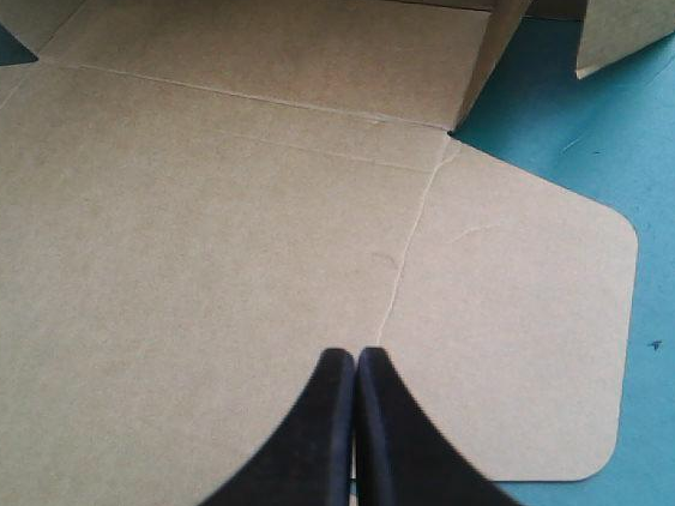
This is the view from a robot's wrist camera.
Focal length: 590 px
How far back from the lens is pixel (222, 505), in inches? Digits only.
2.7
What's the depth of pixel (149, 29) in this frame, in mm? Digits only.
380
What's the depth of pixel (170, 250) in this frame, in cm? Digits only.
29.4
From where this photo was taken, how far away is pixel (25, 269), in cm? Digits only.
29.8
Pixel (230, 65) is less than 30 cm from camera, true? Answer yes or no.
No.
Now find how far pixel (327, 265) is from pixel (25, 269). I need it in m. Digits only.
0.151
